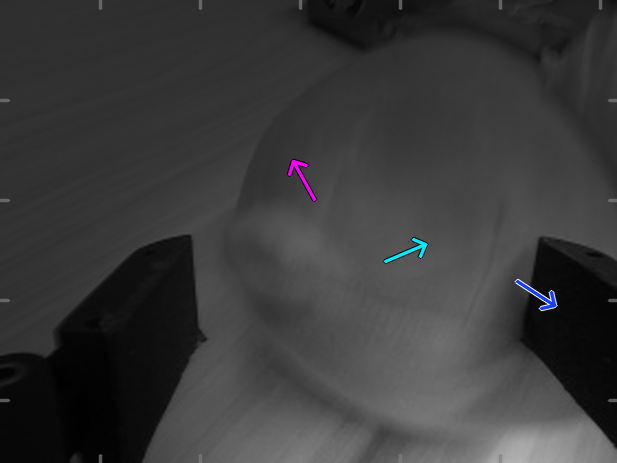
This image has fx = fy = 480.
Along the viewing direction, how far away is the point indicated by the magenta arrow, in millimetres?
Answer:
109
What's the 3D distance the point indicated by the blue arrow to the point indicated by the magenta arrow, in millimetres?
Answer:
61
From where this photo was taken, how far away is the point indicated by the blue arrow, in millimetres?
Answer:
84
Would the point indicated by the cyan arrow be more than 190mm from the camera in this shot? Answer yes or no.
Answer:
No.
